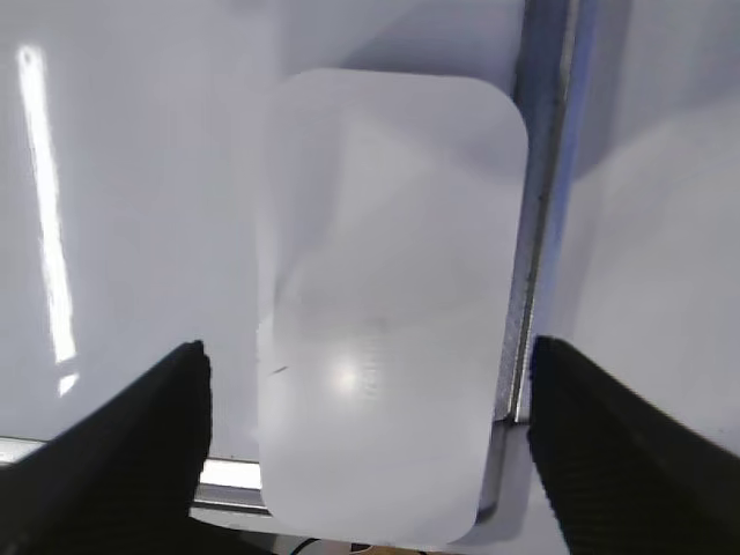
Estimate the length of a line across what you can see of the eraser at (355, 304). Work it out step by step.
Actual span ≈ 6.0 cm
Opposite edges: (260, 295), (506, 319)
Span in the image = √((506 − 260)² + (319 − 295)²) = 247 px
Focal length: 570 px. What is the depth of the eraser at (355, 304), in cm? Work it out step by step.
Distance from the camera = focal length × actual span ÷ span in the image = 570 × 6.0 ÷ 247 = 13.8 cm
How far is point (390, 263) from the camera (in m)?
0.134
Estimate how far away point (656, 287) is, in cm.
17.6
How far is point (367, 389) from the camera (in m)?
0.143
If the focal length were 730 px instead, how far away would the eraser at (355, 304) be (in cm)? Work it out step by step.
Distance from the camera = focal length × actual span ÷ span in the image = 730 × 6.0 ÷ 247 = 17.7 cm
